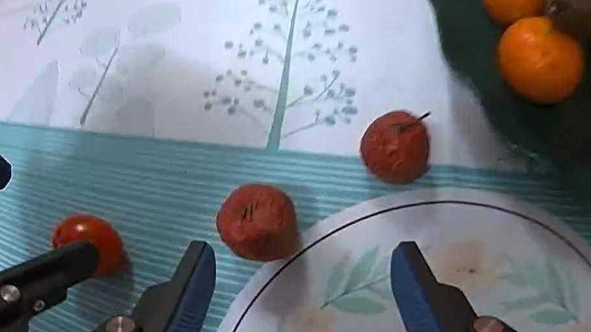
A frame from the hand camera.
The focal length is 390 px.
Reading this image like a line of English text, which would you reach first, the large yellow-orange round fruit at pixel (539, 59) or the rough red fruit at pixel (396, 143)?
Answer:
The rough red fruit
If a gradient fades the image to black at its top edge, which of the large yellow-orange round fruit at pixel (539, 59) or the rough red fruit at pixel (396, 143) would be dimmed more?
Answer:
The large yellow-orange round fruit
Suppose you stand behind the camera facing the same way. Which shoulder, right or left, is the large yellow-orange round fruit at pixel (539, 59) closer to?
Answer:
Right
